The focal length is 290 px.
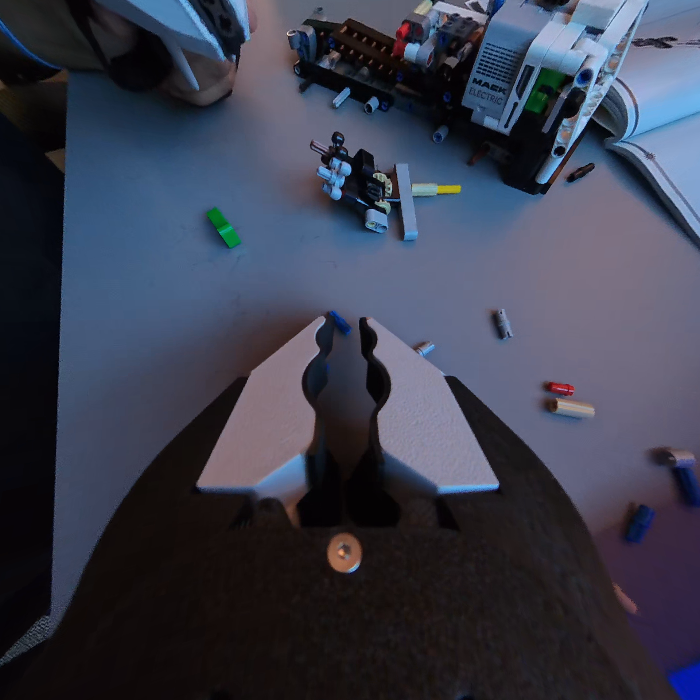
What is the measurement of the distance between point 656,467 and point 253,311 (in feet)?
0.696

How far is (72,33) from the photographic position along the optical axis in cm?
20.0

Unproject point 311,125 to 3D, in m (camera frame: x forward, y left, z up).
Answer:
(0.215, 0.028, 0.164)

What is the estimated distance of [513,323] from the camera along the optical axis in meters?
0.159

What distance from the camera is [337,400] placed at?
15.2 cm

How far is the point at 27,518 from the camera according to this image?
6.35 inches

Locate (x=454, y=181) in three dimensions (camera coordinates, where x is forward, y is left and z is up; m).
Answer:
(0.192, -0.068, 0.110)

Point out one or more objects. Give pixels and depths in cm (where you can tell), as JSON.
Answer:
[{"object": "instruction booklet", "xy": [662, 151], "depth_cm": 18.0}, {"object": "grey pin", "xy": [503, 323], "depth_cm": 15.4}, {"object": "tan pin", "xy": [570, 408], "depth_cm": 13.7}, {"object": "small blue pin", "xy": [340, 324]}, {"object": "red pin", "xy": [560, 388], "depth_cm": 14.2}]

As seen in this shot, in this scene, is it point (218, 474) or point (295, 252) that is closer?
point (218, 474)

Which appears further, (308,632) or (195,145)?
(195,145)

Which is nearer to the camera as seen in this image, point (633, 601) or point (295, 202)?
point (633, 601)

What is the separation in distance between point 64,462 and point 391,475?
0.576ft

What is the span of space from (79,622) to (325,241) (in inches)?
7.02

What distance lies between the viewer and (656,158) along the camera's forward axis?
7.01 inches

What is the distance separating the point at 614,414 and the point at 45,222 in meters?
0.356

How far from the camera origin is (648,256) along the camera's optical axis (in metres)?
0.167

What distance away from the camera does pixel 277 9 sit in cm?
26.2

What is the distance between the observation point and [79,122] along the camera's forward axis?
0.229 meters
